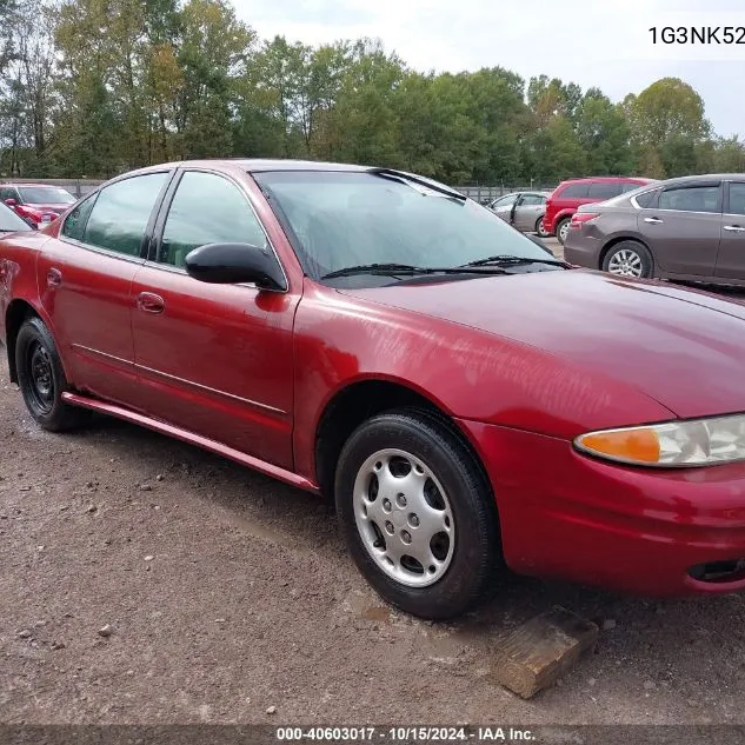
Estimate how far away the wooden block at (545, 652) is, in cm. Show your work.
Opposite edges: (502, 686), (580, 616)
Physical span ≈ 30.5 cm
Apparent span = √((580 - 502)² + (686 - 616)²) = 105 px
Focal length ≈ 780 px
Depth = focal length · physical span / apparent span = 780 · 30.5 / 105 = 226.6 cm
